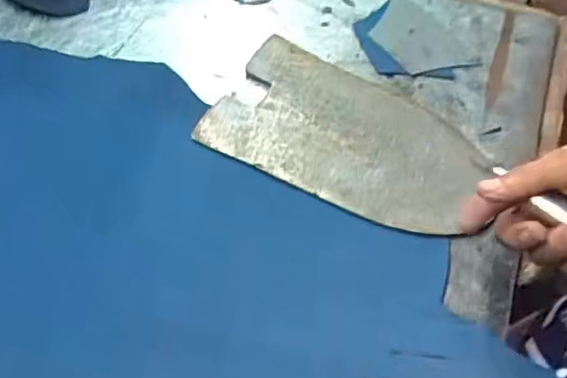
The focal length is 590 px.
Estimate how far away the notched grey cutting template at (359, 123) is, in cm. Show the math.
Endpoints: (209, 109), (459, 231)
Actual size ≈ 25.8 cm
Apparent size = sqrt((459 - 209)^2 + (231 - 109)^2) = 278 px
Depth = focal length * actual size / apparent size = 590 * 25.8 / 278 = 54.8 cm
